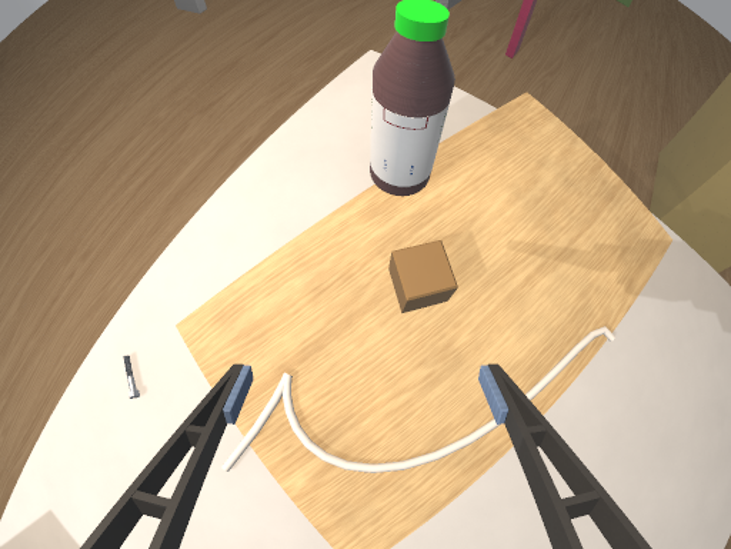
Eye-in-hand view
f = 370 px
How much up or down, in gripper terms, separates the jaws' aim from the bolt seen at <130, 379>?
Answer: down: 101 millimeters
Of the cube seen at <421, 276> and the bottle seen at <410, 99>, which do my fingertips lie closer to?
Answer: the cube
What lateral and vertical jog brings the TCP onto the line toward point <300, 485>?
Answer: left: 46 millimeters and down: 156 millimeters
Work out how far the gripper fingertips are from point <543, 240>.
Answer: ~252 millimeters
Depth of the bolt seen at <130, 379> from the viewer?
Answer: ~246 millimeters
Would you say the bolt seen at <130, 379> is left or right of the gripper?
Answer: left
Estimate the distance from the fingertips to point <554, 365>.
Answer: ~218 millimeters
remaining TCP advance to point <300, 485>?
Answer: ~72 millimeters
